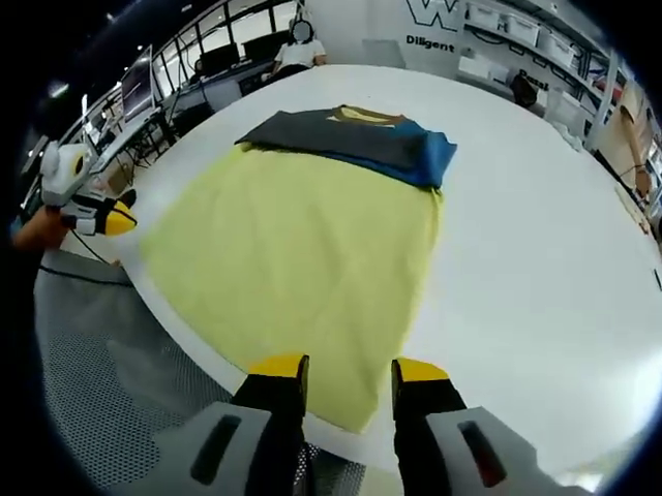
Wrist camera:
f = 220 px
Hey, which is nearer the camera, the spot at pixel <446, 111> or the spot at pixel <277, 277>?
The spot at pixel <277, 277> sits closer.

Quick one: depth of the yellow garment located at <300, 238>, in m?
Its depth is about 0.206 metres.

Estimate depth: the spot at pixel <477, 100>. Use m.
0.471 metres or so.

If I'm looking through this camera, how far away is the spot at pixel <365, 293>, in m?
Looks like 0.174 metres.

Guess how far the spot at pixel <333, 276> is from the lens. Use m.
Estimated at 0.184 metres.

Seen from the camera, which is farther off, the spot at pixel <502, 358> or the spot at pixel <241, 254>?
The spot at pixel <241, 254> is further away.

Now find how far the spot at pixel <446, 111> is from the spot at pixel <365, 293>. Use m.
Around 0.479 metres.

